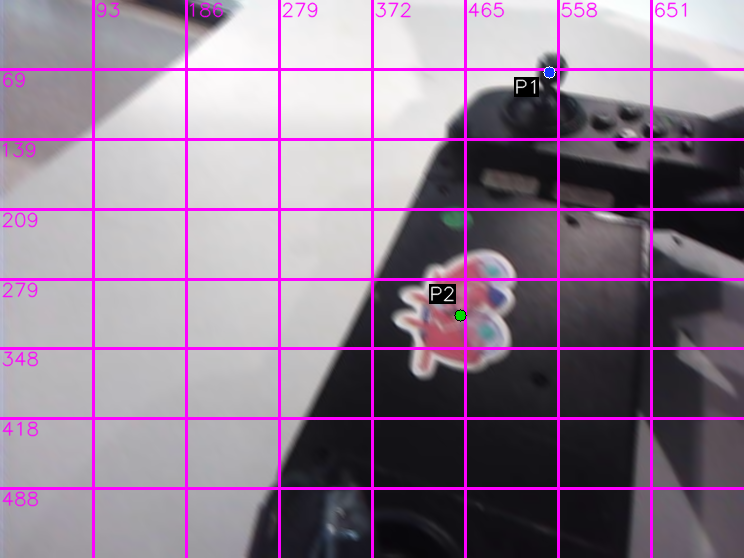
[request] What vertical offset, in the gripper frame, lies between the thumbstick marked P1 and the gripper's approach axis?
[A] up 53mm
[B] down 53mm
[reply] [A] up 53mm
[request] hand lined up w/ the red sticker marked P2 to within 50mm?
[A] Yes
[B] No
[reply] [A] Yes
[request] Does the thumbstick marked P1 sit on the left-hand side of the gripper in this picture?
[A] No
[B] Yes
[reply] [A] No
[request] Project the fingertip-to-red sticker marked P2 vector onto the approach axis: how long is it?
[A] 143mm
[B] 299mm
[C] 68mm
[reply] [C] 68mm
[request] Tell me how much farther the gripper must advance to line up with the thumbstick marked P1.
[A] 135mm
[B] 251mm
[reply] [A] 135mm
